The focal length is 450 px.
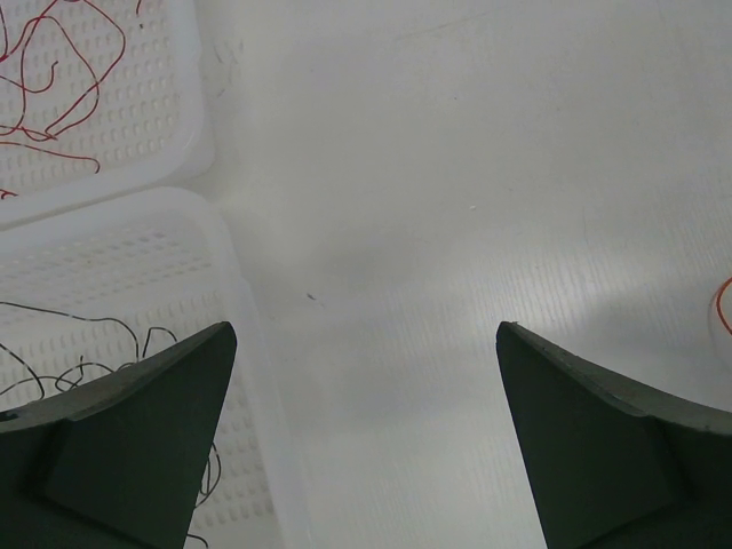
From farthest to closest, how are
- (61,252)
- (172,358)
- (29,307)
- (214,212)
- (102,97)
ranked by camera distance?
(102,97) > (29,307) > (61,252) > (214,212) > (172,358)

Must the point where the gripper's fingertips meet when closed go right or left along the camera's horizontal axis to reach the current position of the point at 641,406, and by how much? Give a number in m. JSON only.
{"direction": "right", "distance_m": 0.050}

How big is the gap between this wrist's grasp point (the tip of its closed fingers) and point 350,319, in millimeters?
184

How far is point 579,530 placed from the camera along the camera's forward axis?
0.304 ft

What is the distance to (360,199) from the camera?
0.337 metres

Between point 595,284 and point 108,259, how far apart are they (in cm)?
32.8

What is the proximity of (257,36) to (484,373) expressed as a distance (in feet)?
1.031

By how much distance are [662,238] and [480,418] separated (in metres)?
0.179

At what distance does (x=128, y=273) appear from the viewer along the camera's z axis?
0.314 m

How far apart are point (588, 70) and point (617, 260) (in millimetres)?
140

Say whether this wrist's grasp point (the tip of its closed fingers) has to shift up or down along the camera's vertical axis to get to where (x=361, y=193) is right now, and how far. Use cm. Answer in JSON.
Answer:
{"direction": "up", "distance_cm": 8.3}

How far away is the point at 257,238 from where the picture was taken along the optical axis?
34.5cm

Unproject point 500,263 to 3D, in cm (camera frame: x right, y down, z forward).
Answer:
(9.5, -1.3, 32.2)

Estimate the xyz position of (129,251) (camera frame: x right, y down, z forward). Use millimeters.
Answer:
(-151, -19, 281)

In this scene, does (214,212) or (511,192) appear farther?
(511,192)

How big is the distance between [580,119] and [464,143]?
0.275 ft

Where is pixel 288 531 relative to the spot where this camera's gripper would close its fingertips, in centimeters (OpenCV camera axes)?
(-3.9, 10.9, 7.5)

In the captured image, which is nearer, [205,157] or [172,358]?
[172,358]

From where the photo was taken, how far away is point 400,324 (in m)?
0.328

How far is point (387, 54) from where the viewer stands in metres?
0.342

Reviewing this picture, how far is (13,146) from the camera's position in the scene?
0.369 metres

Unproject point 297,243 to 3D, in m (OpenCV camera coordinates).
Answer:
(-0.054, -0.029, 0.341)

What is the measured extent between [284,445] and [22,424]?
0.173m

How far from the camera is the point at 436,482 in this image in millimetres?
319

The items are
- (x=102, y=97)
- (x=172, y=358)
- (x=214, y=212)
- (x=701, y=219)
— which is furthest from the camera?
(x=102, y=97)

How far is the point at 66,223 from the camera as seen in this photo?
9.63 inches

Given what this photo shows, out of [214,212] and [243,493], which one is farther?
[243,493]
